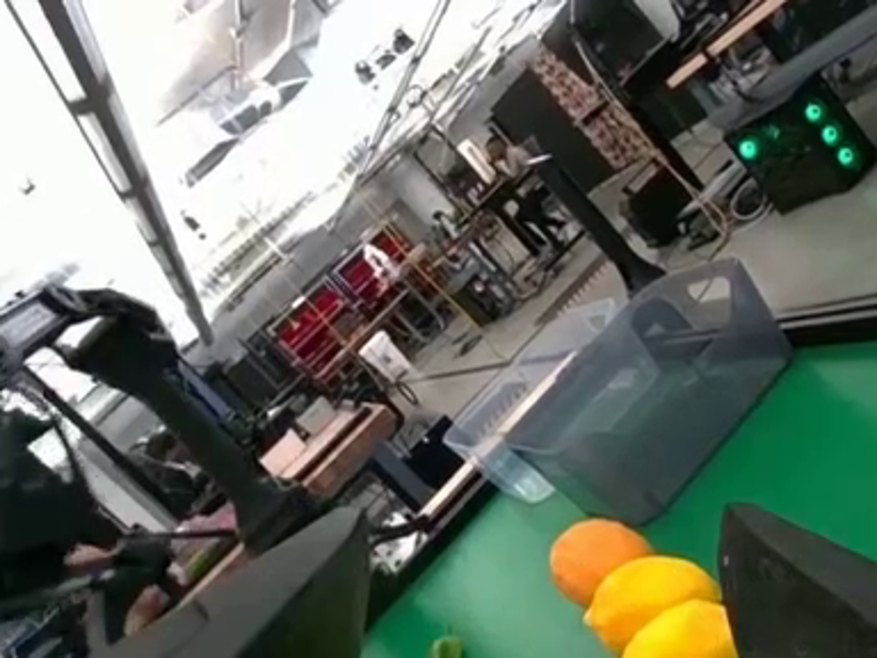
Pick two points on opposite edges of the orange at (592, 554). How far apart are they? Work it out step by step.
Physical span ≈ 5.4 cm
Endpoints: (557, 583), (626, 527)
Span in pixels = √((626 - 557)² + (583 - 527)²) = 89 px
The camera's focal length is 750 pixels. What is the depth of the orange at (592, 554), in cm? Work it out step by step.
Distance = focal length × physical span / span in pixels = 750 × 5.4 / 89 = 45.5 cm
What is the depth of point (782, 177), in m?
3.339
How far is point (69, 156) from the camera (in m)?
3.792
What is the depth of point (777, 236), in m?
3.314
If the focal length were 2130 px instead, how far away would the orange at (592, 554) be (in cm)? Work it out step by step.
Distance = focal length × physical span / span in pixels = 2130 × 5.4 / 89 = 129.2 cm
